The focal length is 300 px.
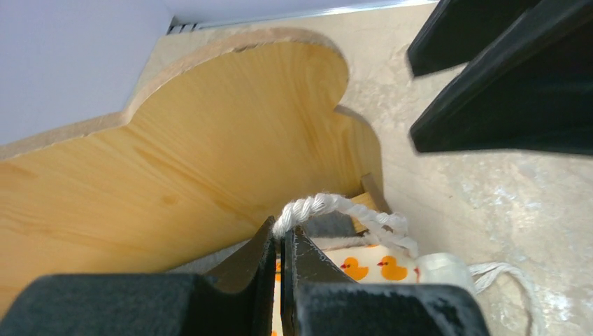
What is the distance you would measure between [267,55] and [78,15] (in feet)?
1.688

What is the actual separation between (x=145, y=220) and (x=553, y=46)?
21.9cm

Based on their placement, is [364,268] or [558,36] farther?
[364,268]

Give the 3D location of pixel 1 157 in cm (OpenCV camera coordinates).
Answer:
(-12.5, -0.5, 12.4)

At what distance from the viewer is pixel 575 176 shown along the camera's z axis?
0.971 feet

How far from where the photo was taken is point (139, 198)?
0.178 m

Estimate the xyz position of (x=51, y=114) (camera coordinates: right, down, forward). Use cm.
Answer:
(-36.6, -8.2, 43.5)

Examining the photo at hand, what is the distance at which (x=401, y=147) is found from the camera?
36.0cm

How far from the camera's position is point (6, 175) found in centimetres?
13.2

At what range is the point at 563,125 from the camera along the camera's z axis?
0.084 m

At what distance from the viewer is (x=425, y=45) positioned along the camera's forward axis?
12.1cm

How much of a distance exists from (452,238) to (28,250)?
347mm

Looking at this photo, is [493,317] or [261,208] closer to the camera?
[261,208]

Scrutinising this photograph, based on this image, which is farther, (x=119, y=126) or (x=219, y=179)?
(x=219, y=179)

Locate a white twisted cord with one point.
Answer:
(318, 206)

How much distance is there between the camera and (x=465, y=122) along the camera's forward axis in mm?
89

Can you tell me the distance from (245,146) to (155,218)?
0.089 meters

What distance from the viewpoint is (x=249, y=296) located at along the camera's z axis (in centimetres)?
5.4
